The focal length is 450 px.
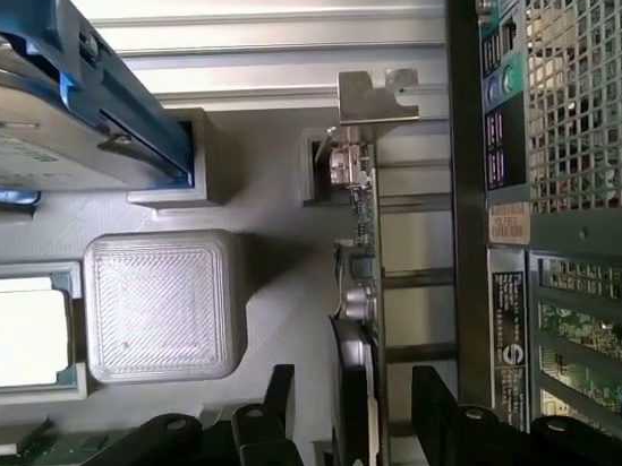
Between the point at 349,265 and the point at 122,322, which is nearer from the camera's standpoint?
the point at 122,322

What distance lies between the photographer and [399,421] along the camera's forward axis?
22.7 cm

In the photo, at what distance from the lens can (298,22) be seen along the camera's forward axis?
0.748ft

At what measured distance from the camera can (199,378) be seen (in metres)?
0.084

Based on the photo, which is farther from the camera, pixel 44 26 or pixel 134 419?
pixel 134 419

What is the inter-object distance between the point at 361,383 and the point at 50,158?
12.8 centimetres

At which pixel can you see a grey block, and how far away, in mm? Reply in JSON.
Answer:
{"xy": [162, 303], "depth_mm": 82}

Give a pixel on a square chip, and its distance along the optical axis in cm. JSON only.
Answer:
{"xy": [17, 333], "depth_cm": 20.4}

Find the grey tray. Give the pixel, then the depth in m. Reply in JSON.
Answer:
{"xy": [266, 190], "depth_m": 0.221}

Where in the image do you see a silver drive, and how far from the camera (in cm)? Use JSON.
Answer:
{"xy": [15, 123], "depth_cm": 11.2}

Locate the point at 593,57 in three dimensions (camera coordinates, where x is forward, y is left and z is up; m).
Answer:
(0.135, -0.087, 0.054)

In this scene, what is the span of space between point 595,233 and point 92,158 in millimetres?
164

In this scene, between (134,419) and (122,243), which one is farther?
(134,419)

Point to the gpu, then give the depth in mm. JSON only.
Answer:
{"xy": [358, 303], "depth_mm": 155}

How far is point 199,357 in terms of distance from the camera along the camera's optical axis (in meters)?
0.083

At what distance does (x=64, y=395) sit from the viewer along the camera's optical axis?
20.8 centimetres

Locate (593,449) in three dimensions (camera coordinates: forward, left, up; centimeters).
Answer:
(8.5, -5.6, -4.3)

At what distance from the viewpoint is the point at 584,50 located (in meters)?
0.139

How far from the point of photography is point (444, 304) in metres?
0.228

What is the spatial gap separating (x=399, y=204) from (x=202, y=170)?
101mm

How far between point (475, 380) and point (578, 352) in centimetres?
5.0

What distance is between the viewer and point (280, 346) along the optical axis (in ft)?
0.718
